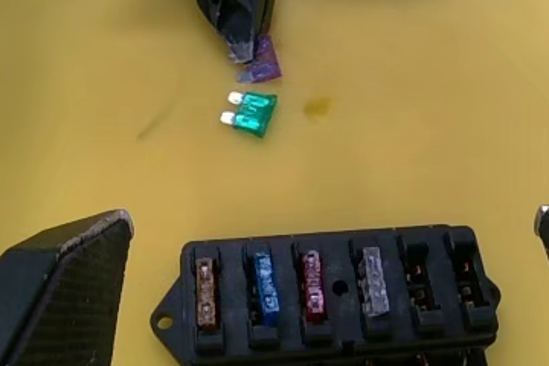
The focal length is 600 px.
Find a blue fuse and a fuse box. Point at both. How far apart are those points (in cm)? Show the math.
Blue fuse: at (261, 260), depth ≈ 17.0 cm
Fuse box: at (383, 308), depth ≈ 16.4 cm
Difference across the image ≈ 3.6 cm
Depth difference = 17.0 − 16.4 = 0.6 cm
Distance = √(difference across the image² + depth difference²) = √(3.6² + 0.6²) = 3.6 cm
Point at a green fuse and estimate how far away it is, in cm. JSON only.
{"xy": [258, 107], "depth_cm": 22.6}
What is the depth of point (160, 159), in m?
0.217
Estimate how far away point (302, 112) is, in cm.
23.1
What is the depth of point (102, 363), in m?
0.090
